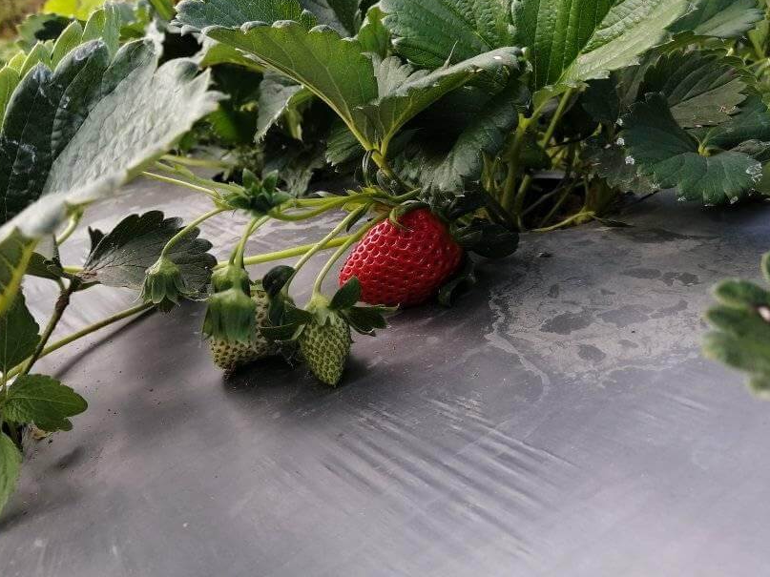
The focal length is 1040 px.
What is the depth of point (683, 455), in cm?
24.9
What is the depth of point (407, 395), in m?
0.294
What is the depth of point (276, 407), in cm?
30.4
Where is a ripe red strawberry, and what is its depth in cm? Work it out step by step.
Position in the image: (403, 259)
Endpoints: (342, 284), (452, 238)
Apparent size = √((452 - 342)² + (284 - 238)²) = 119 px
Physical size ≈ 3.8 cm
Distance from the camera = focal length × physical size / apparent size = 1040 × 3.8 / 119 = 33.2 cm
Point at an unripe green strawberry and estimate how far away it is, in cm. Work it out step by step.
Position in the image: (245, 350)
Endpoints: (224, 369), (267, 295)
Apparent size = √((267 - 224)² + (369 - 295)²) = 86 px
Physical size ≈ 2.6 cm
Distance from the camera = focal length × physical size / apparent size = 1040 × 2.6 / 86 = 31.4 cm
